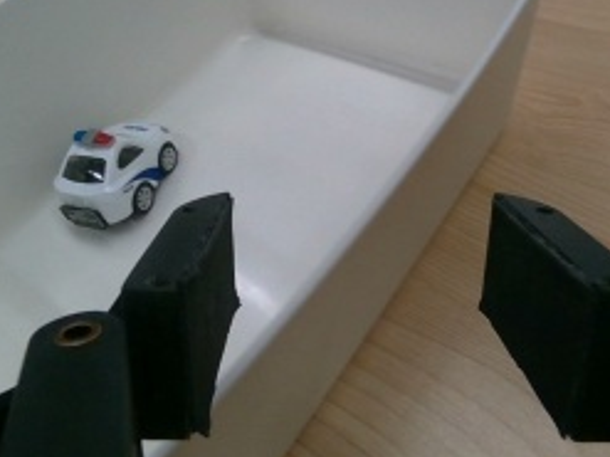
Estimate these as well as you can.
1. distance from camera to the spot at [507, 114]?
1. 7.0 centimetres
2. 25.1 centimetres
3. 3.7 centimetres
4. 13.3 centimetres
2.
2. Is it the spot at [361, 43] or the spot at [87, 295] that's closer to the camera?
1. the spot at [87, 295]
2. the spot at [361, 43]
1.
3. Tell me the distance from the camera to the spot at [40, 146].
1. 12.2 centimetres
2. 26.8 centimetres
2.
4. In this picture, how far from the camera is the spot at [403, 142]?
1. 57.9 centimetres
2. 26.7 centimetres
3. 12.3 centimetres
2.
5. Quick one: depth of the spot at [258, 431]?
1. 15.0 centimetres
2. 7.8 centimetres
1.
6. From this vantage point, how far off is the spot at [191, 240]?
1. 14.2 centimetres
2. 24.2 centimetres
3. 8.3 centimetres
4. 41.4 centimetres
3.
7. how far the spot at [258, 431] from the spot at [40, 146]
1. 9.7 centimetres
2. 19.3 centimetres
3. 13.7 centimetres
2.
